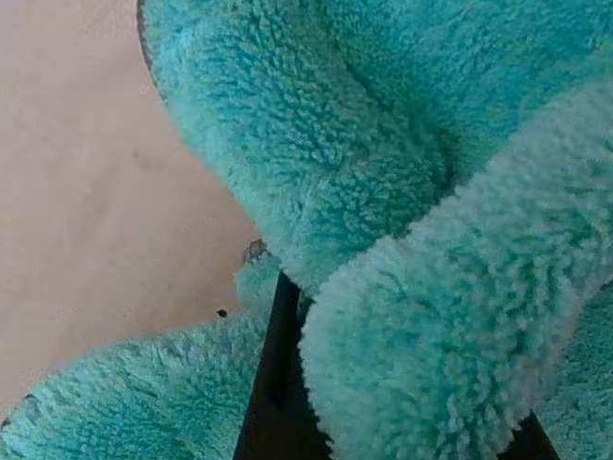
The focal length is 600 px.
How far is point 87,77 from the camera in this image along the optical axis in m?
0.172

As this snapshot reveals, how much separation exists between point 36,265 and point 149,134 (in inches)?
1.82

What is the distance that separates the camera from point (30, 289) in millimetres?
144

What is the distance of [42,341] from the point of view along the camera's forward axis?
5.47 inches

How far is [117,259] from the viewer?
5.93 inches

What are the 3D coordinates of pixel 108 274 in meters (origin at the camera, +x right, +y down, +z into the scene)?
(-0.048, 0.011, 0.148)

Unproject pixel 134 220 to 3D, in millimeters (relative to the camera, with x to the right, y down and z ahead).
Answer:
(-44, -2, 156)

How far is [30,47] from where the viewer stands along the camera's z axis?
17.4cm

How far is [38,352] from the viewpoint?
0.452ft

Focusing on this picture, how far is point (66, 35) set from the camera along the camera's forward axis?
0.177 metres

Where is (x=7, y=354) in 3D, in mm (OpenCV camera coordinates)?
(-68, 28, 137)

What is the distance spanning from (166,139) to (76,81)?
31mm

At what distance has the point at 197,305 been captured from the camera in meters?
0.149

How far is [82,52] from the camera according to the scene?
176 mm
